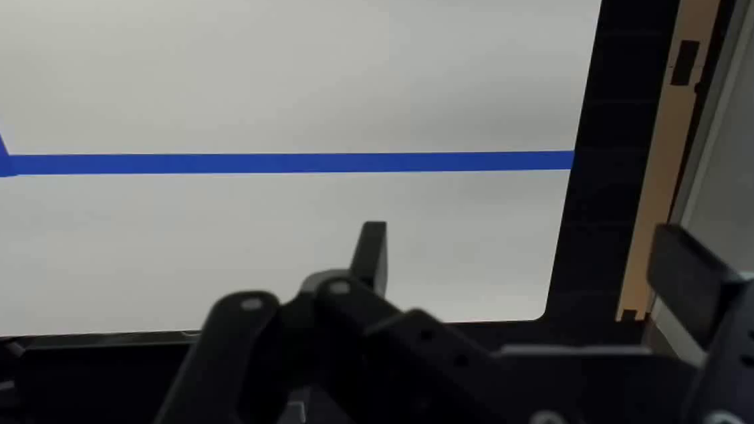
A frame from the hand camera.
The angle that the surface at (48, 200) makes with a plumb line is 90°.
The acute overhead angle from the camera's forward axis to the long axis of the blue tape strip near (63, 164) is 86°.
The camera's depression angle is 58°.
